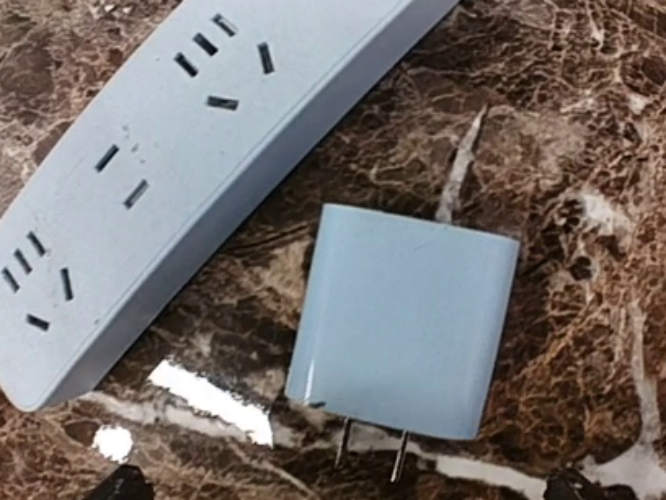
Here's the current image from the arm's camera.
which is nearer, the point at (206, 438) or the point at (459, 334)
the point at (459, 334)

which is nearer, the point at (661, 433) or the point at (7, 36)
the point at (661, 433)

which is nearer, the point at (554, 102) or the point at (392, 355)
the point at (392, 355)

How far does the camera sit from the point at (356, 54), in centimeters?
about 11.4 cm

